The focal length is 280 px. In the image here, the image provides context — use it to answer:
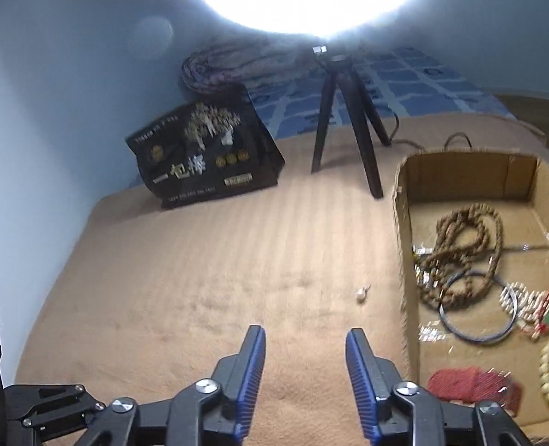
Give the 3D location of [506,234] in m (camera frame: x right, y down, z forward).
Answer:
(0.228, 0.004, 0.213)

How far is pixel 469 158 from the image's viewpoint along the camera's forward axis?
24.0cm

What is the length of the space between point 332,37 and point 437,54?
55.97 inches

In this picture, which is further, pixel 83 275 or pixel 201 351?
pixel 83 275

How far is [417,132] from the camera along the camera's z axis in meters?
0.416

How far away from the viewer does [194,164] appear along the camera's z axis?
44.6 centimetres

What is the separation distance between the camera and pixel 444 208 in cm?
26.6

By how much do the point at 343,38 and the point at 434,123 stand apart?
0.823ft

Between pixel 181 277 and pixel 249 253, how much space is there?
0.315ft

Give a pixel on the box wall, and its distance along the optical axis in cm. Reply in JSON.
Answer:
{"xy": [402, 262], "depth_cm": 17.4}

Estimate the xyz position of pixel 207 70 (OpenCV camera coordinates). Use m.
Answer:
(-0.276, -0.614, 0.999)

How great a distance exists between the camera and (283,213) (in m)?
0.368

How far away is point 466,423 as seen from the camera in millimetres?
52

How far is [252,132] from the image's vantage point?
1.288 ft

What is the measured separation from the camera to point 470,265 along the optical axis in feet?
0.656

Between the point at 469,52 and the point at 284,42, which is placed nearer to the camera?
the point at 284,42

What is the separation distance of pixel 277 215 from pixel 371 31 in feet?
4.579

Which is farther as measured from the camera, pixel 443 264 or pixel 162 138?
pixel 162 138
